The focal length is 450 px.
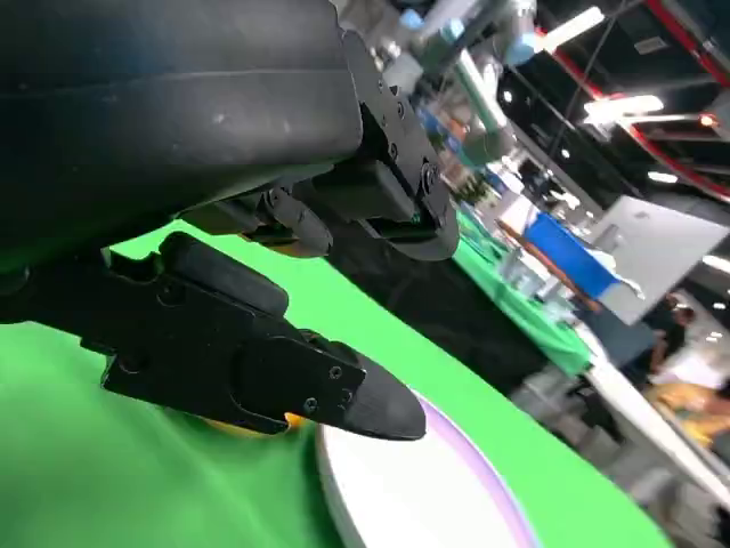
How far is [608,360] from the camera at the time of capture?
1.758m

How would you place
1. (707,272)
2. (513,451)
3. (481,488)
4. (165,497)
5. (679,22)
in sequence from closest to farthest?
(165,497)
(481,488)
(513,451)
(679,22)
(707,272)

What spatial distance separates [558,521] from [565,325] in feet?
2.301

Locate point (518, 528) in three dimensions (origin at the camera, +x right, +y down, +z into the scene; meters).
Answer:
(0.109, 0.187, 0.328)

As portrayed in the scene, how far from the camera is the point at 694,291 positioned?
15.452 feet

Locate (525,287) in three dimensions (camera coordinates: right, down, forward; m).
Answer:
(0.345, 0.025, 1.005)

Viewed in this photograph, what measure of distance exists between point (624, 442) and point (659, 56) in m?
4.888

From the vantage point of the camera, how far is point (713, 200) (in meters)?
5.474

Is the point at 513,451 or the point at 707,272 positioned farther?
the point at 707,272

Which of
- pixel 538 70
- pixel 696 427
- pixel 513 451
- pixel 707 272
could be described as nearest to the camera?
pixel 513 451

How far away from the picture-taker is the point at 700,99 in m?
4.672

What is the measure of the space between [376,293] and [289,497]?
2.400 feet

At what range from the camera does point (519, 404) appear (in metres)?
1.046

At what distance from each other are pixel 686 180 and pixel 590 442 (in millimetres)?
4199

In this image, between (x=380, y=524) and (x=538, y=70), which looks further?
(x=538, y=70)

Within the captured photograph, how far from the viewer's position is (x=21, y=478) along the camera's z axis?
0.155 meters

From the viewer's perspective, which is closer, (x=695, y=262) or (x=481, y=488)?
(x=481, y=488)

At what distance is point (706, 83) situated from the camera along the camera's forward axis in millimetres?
4447

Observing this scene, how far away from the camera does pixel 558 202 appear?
5.943m

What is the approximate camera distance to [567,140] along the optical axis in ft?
18.968

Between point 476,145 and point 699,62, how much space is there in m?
3.763

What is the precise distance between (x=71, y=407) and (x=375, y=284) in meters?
0.775

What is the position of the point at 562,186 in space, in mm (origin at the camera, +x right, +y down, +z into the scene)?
(2531, -1181, 5908)
